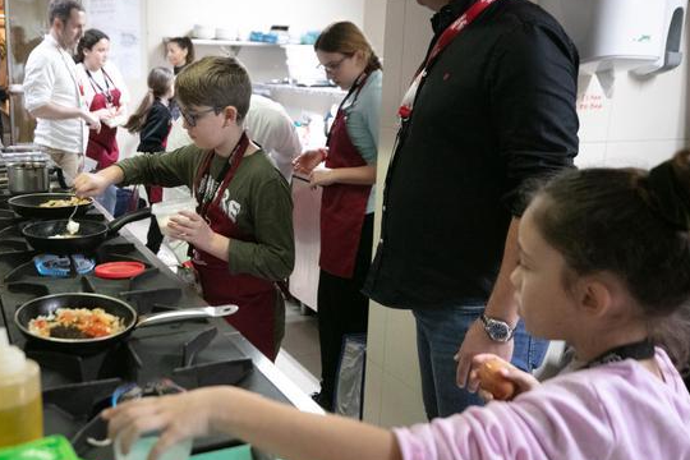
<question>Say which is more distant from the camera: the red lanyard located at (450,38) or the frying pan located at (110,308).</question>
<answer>the red lanyard</answer>
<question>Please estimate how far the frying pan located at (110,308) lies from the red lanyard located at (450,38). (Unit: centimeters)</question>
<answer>98.7 centimeters</answer>
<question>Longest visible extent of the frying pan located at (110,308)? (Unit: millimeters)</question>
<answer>441 millimeters</answer>
